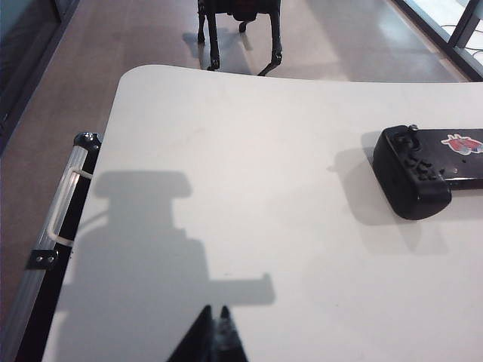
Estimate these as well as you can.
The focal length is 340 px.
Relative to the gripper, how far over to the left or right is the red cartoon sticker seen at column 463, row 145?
9.7 inches to the right
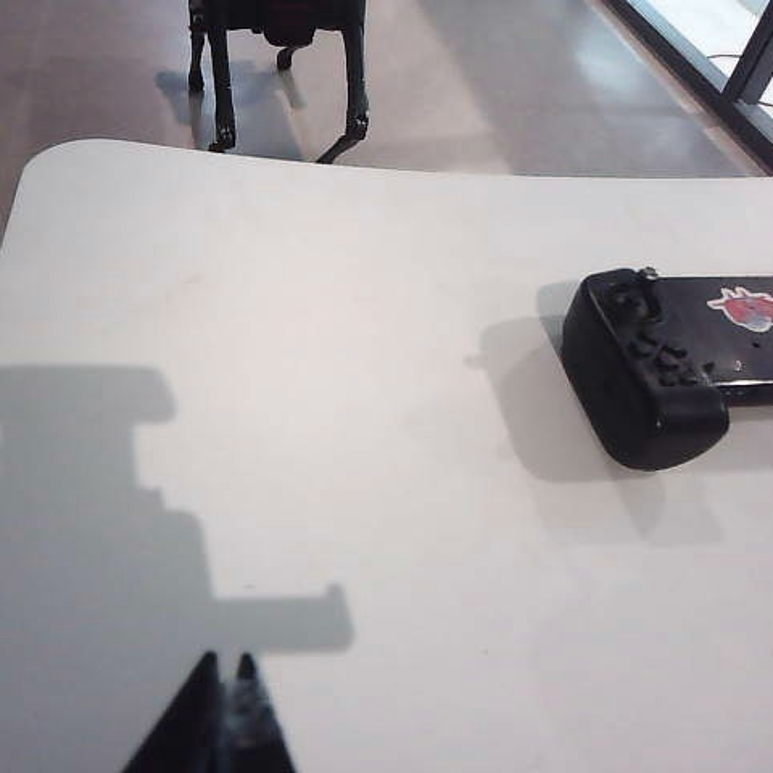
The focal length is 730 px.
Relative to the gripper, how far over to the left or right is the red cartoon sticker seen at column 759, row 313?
9.7 inches to the right
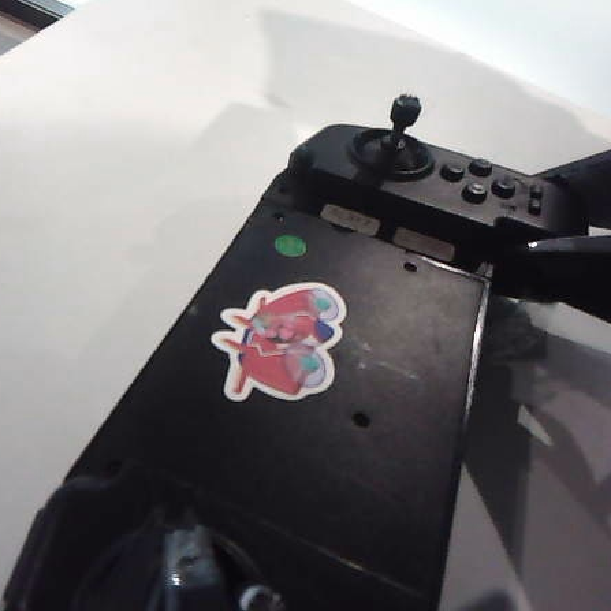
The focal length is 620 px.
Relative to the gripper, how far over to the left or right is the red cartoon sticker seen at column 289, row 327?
1.0 inches to the right
